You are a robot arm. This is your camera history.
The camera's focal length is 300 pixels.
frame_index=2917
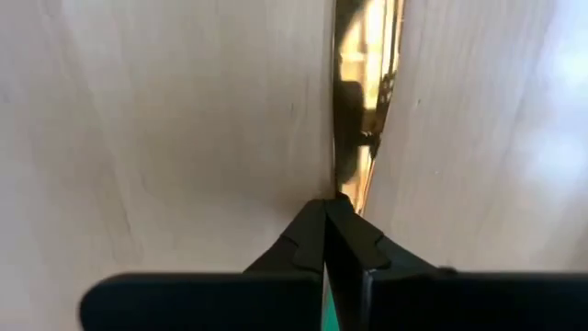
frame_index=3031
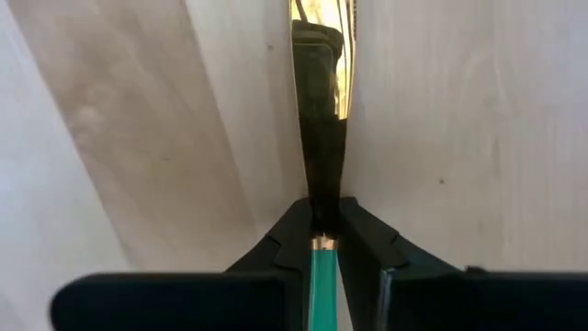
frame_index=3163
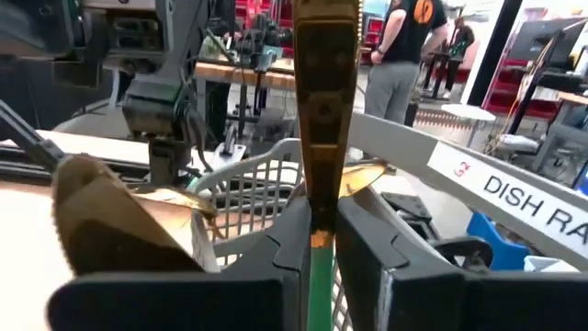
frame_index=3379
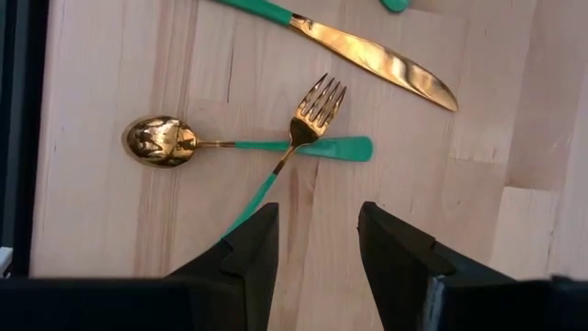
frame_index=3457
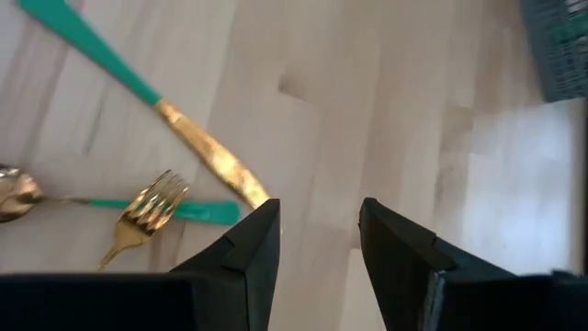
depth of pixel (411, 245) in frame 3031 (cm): 6.8
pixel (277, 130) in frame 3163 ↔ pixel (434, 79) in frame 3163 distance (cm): 351.3
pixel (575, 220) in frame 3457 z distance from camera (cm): 41.1
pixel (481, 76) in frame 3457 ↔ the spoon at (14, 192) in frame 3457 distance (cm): 44.3
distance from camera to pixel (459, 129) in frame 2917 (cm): 9.7
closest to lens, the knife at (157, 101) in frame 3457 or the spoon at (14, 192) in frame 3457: spoon
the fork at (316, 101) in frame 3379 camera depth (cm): 20.5
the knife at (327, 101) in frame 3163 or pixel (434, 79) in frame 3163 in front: knife at (327, 101) in frame 3163
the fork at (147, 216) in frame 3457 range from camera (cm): 19.1
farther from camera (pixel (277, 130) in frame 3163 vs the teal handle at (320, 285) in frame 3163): pixel (277, 130) in frame 3163
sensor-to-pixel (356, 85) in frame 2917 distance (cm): 8.4
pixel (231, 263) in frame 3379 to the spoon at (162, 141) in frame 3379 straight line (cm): 15.3
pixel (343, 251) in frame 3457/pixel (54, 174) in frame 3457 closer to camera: pixel (54, 174) in frame 3457
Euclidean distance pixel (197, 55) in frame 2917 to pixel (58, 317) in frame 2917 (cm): 9.6
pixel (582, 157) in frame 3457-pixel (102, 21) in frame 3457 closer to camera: pixel (102, 21) in frame 3457
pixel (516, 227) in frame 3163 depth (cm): 10.1
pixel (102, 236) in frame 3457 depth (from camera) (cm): 18.8
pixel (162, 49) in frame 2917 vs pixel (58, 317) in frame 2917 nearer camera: pixel (162, 49) in frame 2917
